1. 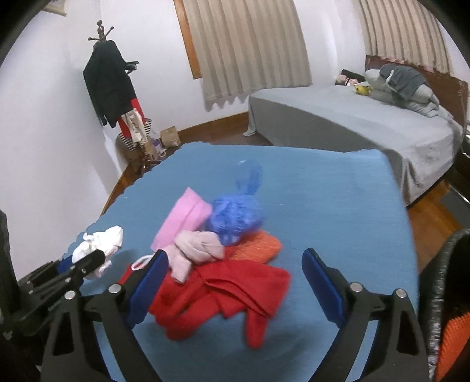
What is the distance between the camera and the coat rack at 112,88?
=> 37.4 inches.
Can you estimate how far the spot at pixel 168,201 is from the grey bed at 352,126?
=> 30.7 inches.
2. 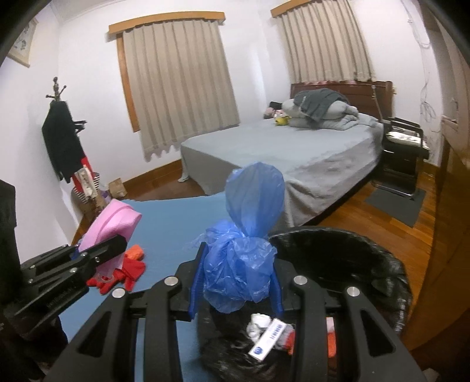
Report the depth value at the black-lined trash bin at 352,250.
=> 11.5 inches.
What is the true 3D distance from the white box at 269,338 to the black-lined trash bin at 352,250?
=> 9.5 inches.
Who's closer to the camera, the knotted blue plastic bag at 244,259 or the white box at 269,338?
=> The knotted blue plastic bag.
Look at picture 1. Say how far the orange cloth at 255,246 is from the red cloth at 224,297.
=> 2.7 inches.
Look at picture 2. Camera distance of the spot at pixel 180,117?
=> 92.7 inches.
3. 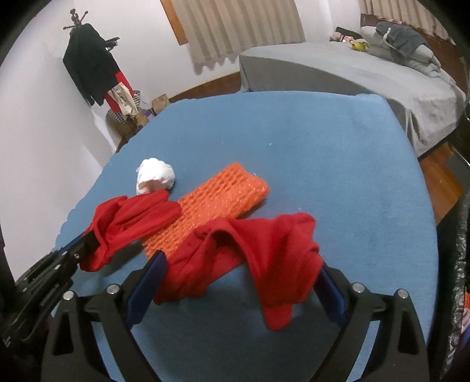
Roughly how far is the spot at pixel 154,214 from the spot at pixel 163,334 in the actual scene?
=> 4.5 inches.
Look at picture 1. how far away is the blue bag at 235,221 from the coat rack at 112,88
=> 59.3 inches.
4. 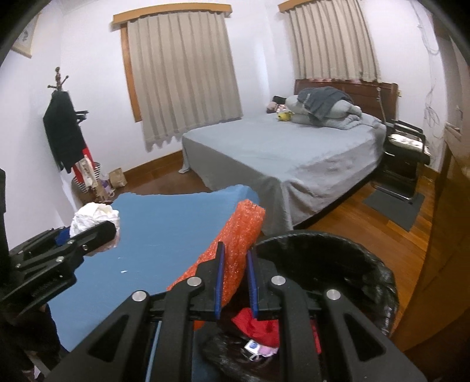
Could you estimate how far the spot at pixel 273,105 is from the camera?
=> 115.2 inches.
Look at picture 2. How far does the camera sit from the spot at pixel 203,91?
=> 93.0 inches.
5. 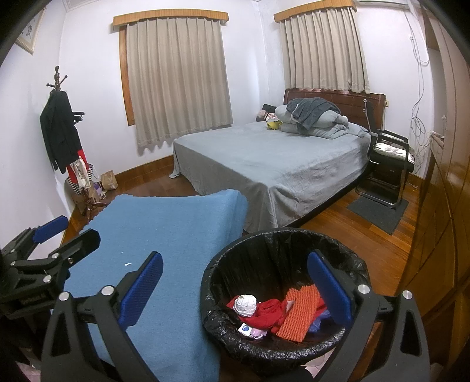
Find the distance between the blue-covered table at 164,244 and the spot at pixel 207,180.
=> 43.3 inches.
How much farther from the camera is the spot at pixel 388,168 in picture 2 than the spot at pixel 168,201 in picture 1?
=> 44.9 inches.
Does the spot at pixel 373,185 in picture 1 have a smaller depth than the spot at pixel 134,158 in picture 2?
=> Yep.
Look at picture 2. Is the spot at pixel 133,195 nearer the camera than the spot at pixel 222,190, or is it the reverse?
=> The spot at pixel 222,190.
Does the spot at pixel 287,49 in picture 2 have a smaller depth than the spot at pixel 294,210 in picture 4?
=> Nope.
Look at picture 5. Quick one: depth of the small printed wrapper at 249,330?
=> 13.5 inches.
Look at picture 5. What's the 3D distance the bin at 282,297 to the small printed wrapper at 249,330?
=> 5.1 inches.
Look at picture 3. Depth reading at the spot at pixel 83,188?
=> 34.8 inches.
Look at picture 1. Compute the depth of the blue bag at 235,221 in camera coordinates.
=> 7.4 inches.
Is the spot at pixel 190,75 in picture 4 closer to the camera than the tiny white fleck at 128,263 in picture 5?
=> Nope.
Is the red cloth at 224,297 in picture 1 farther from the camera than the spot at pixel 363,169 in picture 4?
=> Nope.
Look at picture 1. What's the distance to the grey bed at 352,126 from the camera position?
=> 24.6 inches.
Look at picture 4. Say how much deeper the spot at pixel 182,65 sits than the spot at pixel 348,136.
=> 31.6 inches.
